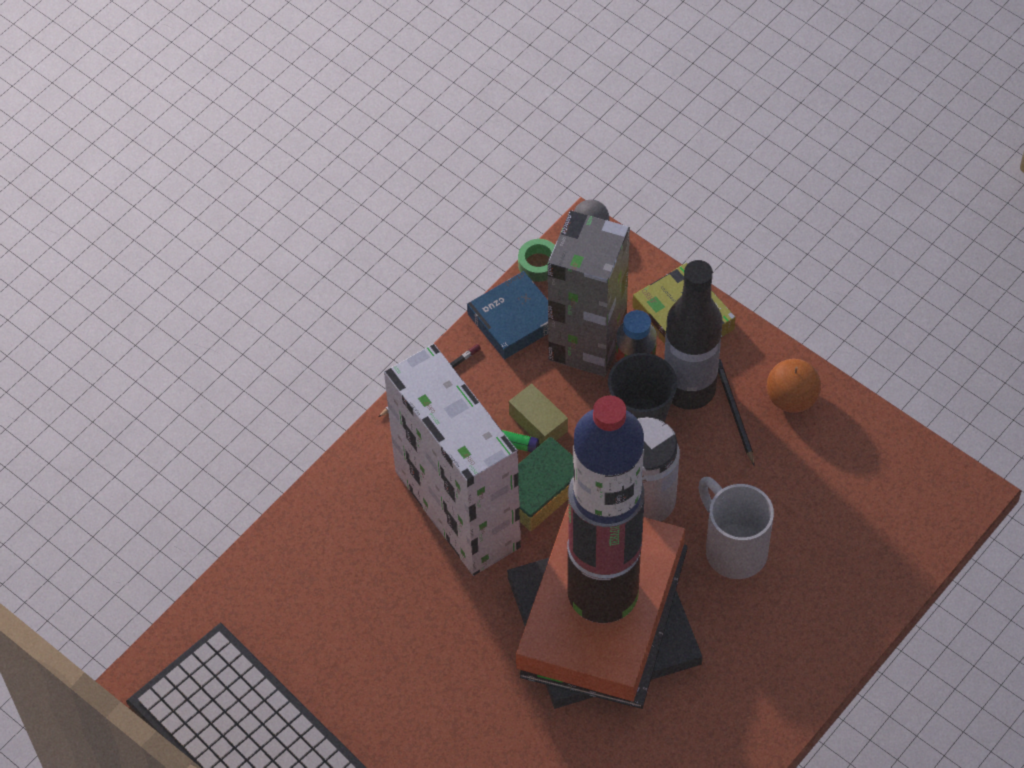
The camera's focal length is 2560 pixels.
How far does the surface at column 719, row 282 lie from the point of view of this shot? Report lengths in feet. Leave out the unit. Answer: 12.7
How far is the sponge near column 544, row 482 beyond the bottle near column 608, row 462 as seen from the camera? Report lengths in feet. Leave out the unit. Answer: 1.3
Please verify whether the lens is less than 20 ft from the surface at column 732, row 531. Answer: Yes.
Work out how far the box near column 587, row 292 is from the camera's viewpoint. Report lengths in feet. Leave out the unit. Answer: 9.0
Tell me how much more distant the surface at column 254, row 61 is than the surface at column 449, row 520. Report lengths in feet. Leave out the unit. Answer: 4.6
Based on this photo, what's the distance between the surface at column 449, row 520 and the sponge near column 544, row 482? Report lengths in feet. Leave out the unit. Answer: 0.4
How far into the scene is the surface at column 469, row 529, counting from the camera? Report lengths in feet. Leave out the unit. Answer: 8.7
